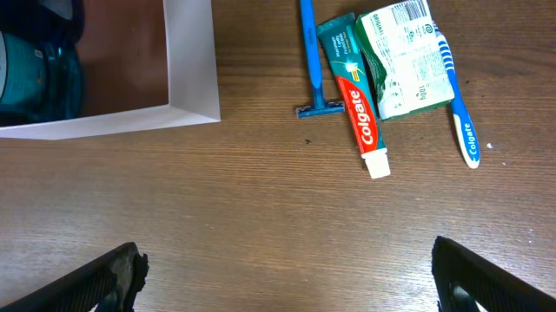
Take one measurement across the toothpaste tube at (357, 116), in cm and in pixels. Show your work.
Physical span ≈ 14.4 cm
Edge pixels: (334, 19), (373, 177)
Span in pixels = √((373 - 334)² + (177 - 19)²) = 163 px
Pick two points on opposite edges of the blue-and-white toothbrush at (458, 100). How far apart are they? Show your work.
Physical span ≈ 11.6 cm
Edge pixels: (441, 32), (475, 168)
Span in pixels = √((475 - 441)² + (168 - 32)²) = 140 px
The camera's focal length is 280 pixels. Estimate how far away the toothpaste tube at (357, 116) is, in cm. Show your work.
Distance = focal length × physical span / span in pixels = 280 × 14.4 / 163 = 24.7 cm
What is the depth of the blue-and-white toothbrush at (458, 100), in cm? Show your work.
Distance = focal length × physical span / span in pixels = 280 × 11.6 / 140 = 23.2 cm
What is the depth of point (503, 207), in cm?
23.5
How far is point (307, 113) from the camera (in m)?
0.250
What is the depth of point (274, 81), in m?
0.266
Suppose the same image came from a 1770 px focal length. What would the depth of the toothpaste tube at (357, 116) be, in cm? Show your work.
Distance = focal length × physical span / span in pixels = 1770 × 14.4 / 163 = 156.4 cm
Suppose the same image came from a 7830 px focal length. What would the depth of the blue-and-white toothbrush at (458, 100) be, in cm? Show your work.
Distance = focal length × physical span / span in pixels = 7830 × 11.6 / 140 = 648.8 cm
